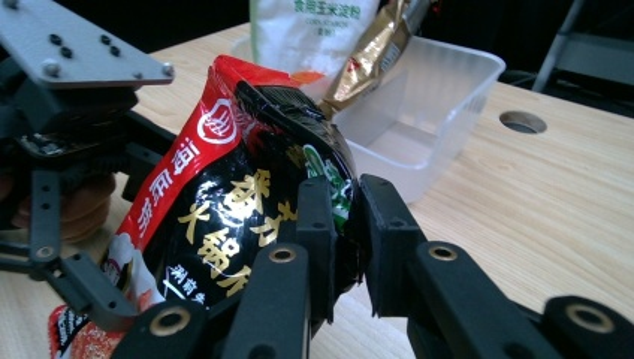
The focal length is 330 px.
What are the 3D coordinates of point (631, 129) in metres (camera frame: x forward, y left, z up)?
(0.360, -0.350, 0.055)

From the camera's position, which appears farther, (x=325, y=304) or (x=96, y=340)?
(x=96, y=340)

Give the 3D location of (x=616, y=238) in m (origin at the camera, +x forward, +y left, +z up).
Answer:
(0.250, -0.233, -0.046)

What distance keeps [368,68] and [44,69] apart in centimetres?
21.8

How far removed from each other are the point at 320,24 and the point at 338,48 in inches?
1.22

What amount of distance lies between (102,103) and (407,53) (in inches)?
11.35

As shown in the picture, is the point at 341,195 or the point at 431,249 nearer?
the point at 431,249

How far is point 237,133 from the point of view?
0.149 meters

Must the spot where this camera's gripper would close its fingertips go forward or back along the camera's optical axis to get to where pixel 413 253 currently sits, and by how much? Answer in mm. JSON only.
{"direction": "back", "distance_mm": 41}

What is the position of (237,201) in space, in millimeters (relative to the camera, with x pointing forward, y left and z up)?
(128, 31, -9)

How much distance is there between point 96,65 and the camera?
14.6 centimetres

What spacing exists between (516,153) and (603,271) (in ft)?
0.448

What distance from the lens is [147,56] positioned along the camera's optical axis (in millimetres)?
169

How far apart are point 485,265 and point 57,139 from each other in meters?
0.276

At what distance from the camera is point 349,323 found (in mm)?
206

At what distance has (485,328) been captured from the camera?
0.162ft

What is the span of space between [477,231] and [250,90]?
215 mm

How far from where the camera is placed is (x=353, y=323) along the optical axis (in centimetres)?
20.6

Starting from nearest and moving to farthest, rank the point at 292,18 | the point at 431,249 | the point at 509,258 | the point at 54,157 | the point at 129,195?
the point at 431,249, the point at 54,157, the point at 129,195, the point at 509,258, the point at 292,18

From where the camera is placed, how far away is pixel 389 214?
8.1cm

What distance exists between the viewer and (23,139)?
0.506ft

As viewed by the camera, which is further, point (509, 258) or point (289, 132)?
point (509, 258)

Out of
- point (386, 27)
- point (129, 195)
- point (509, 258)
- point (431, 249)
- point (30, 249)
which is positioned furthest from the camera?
point (386, 27)

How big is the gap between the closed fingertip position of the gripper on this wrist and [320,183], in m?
0.019

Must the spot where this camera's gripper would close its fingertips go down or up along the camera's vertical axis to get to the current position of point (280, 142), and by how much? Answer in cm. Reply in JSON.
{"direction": "up", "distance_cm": 2.0}

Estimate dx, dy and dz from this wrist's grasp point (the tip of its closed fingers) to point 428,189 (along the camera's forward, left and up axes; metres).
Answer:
(0.175, -0.090, -0.002)

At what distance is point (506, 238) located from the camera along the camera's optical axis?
252 mm
